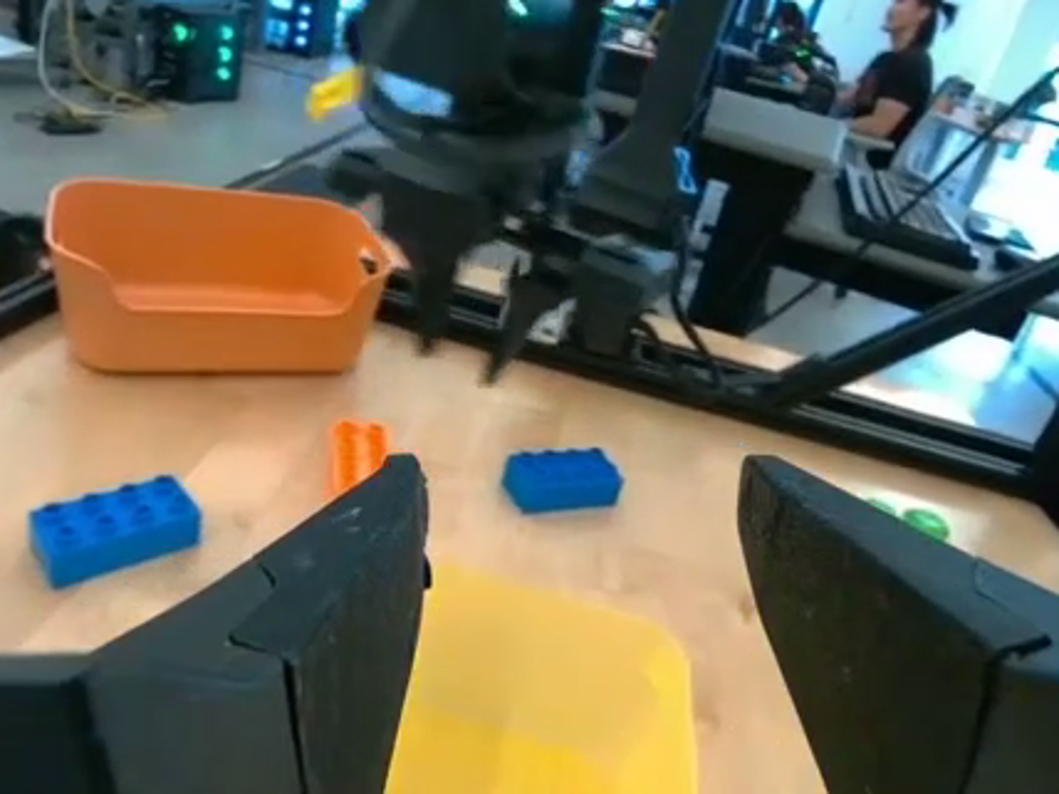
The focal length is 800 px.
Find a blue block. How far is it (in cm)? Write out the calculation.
Position in the image: (100, 533)
Edges: (103, 492), (127, 565)
Span in the image = √((127 − 103)² + (565 − 492)²) = 77 px
Actual span ≈ 3.5 cm
Distance = focal length × actual span ÷ span in the image = 800 × 3.5 ÷ 77 = 36.4 cm
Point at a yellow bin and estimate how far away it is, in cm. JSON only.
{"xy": [545, 718], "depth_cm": 31.8}
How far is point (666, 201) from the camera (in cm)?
54.9
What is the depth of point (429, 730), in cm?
31.3
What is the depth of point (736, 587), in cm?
43.6
